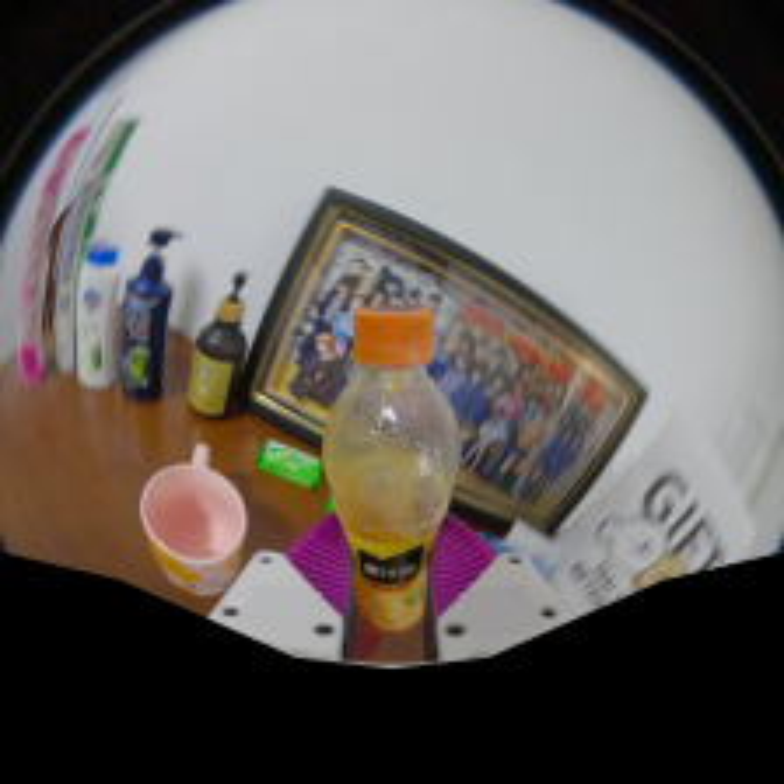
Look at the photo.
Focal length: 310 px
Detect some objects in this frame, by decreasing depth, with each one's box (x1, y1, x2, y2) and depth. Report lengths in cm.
framed group photo: [245, 189, 644, 536], 43.5 cm
green packet: [256, 438, 322, 486], 37.3 cm
dark brown pump bottle: [189, 273, 248, 416], 33.7 cm
dark blue pump bottle: [119, 228, 182, 402], 26.1 cm
pink mug: [140, 444, 248, 595], 23.2 cm

